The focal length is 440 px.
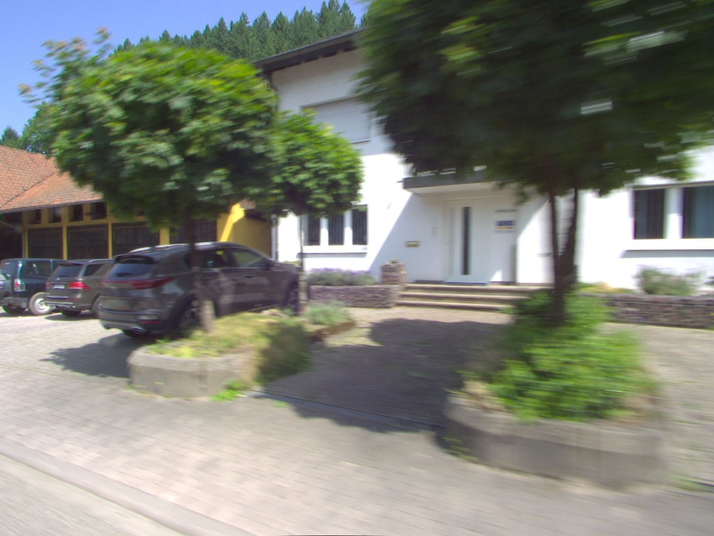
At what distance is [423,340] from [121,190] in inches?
186

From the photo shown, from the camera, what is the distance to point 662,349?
6324mm

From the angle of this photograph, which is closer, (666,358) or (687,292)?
(666,358)

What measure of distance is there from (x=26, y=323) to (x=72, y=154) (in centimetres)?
1030

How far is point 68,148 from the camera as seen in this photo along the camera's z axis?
14.3ft

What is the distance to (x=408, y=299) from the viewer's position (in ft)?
33.7

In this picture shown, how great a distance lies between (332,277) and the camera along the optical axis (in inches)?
432

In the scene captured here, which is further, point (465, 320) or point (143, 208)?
point (465, 320)

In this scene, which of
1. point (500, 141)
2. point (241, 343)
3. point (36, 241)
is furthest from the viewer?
point (36, 241)

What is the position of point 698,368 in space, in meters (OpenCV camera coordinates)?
(4.02, 1.15, 5.43)

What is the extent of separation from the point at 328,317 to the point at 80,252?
66.1 feet

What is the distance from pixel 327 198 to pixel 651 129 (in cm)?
450

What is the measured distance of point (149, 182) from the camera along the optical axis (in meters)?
4.26

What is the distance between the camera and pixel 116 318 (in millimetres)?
6770

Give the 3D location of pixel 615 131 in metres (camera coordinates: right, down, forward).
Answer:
(1.52, -0.77, 2.70)

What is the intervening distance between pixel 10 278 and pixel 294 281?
1064 cm

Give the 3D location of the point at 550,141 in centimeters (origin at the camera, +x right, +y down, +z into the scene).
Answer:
(119, -75, 282)

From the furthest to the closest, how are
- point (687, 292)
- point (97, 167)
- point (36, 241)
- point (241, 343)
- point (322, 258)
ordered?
point (36, 241)
point (322, 258)
point (687, 292)
point (241, 343)
point (97, 167)

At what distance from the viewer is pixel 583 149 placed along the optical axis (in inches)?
127

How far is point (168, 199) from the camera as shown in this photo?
586 centimetres

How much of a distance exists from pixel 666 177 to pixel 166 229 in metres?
6.50

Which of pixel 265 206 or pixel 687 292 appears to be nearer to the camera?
pixel 265 206

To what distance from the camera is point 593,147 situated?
2889 millimetres
